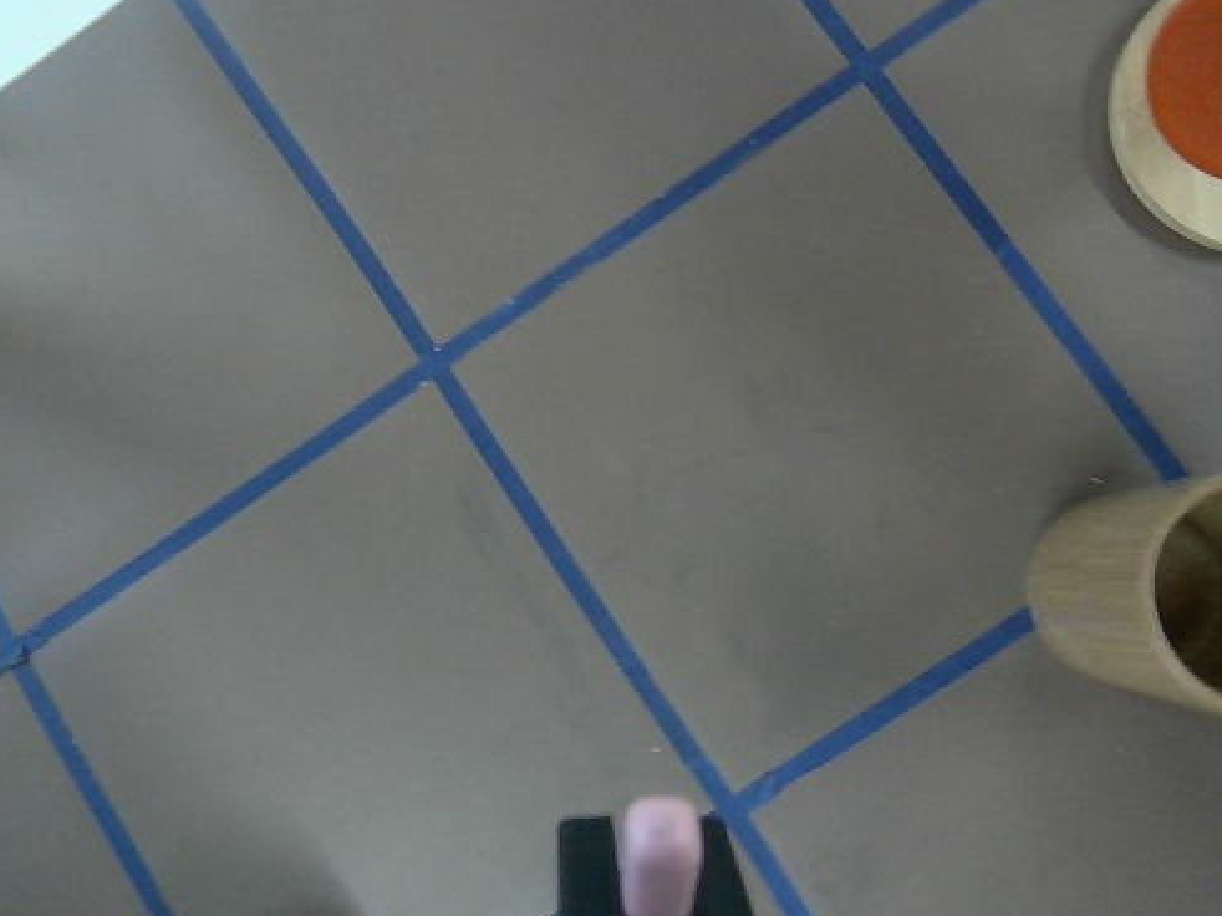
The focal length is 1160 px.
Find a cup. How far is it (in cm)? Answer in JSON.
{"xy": [1193, 596], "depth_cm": 47.0}
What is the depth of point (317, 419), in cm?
53.4
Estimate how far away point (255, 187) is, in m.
0.548
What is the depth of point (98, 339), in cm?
55.1
